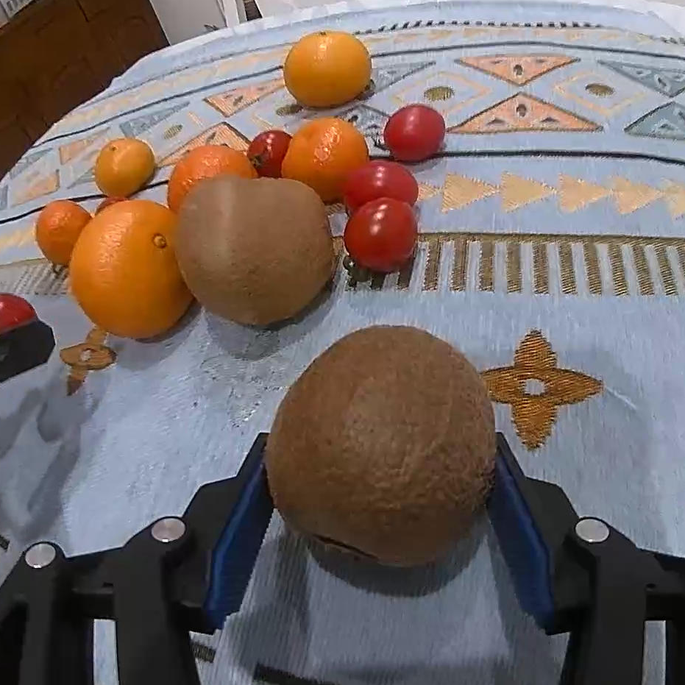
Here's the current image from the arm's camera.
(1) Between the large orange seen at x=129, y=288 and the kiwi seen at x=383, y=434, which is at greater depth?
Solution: large orange
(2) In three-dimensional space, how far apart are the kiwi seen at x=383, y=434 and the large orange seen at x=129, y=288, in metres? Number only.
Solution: 0.125
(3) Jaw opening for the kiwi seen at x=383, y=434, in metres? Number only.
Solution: 0.051
